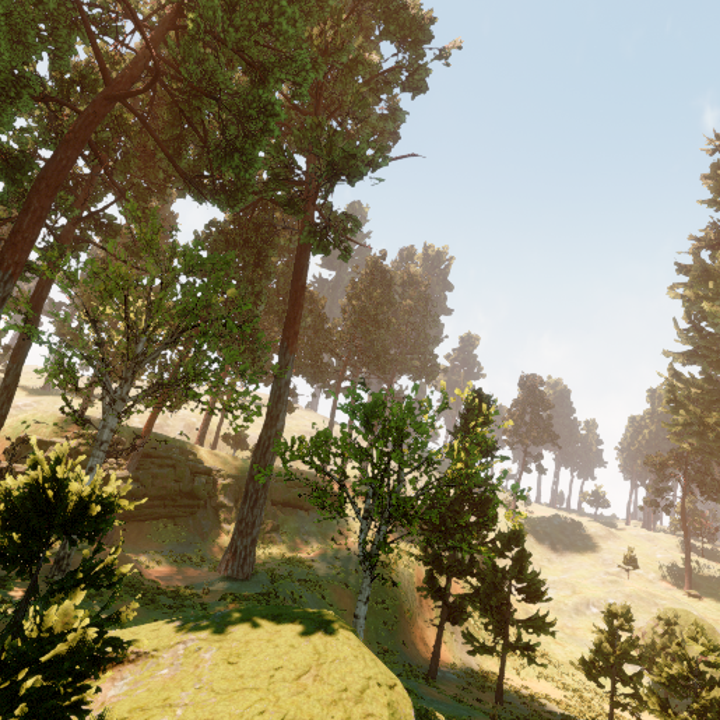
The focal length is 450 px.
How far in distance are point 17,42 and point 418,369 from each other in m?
57.6

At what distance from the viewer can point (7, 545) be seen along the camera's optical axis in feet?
15.3

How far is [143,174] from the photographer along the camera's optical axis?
102ft

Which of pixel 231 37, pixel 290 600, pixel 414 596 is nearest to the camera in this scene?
pixel 231 37

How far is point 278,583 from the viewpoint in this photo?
23.7 metres

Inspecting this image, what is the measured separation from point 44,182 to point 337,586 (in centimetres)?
2559

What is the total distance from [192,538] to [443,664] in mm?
19590

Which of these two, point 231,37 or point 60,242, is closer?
point 231,37

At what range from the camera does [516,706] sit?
2259 centimetres

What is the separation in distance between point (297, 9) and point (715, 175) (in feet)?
195

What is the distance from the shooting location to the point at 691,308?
195 feet

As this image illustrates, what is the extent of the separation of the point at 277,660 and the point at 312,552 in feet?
95.1

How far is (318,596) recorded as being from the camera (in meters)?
25.3

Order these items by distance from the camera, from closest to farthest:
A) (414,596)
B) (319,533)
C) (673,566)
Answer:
(414,596), (319,533), (673,566)

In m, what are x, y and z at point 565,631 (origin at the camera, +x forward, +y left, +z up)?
(36.56, -16.68, -22.26)

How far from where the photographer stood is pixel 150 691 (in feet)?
18.3

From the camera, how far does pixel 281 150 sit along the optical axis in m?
23.0

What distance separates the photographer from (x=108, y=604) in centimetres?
480

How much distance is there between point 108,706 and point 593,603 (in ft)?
153

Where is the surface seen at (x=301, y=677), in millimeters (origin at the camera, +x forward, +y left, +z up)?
(5718, 792, -4229)

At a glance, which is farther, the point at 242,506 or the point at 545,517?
the point at 545,517

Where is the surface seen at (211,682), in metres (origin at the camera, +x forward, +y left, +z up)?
(5.56, 1.95, -4.24)

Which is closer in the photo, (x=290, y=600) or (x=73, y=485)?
(x=73, y=485)
